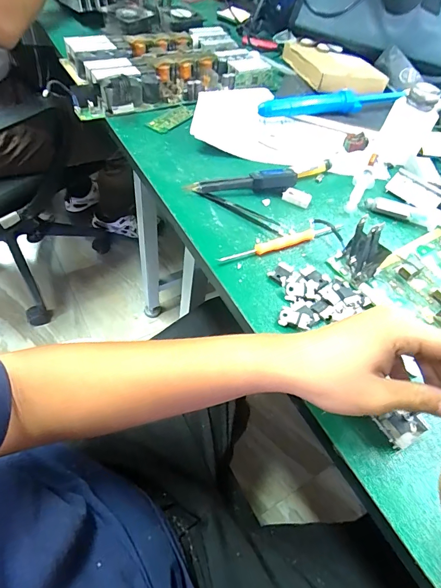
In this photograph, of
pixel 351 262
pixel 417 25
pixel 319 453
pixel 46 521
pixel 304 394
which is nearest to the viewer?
pixel 304 394

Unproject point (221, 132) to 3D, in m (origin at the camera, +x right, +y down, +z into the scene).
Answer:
(0.001, -0.238, 0.532)

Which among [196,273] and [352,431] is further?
[196,273]

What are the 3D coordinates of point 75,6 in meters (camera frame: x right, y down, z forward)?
(-0.300, -0.596, 0.747)

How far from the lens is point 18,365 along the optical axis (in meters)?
0.30

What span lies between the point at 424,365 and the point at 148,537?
0.996ft

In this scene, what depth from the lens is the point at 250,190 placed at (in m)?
0.46

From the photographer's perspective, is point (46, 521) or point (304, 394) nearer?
point (304, 394)

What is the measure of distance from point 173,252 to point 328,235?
1.22 meters

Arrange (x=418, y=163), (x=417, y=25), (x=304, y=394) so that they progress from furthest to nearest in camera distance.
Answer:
(x=417, y=25) → (x=418, y=163) → (x=304, y=394)

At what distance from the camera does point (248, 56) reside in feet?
2.17

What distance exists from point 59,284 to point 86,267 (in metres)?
0.12

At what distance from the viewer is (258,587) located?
380 millimetres

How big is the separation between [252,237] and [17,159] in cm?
75.5

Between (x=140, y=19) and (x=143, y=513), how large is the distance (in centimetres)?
87.4

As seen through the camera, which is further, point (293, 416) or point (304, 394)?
point (293, 416)

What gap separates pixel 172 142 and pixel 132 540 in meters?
0.49

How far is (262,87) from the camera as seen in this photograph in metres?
0.64

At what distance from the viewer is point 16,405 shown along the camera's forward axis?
0.29m

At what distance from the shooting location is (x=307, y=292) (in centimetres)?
36.5

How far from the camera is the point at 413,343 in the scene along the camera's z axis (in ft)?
0.76

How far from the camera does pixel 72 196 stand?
140.3cm

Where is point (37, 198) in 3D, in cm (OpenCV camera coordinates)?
(-47.4, -24.7, 93.5)
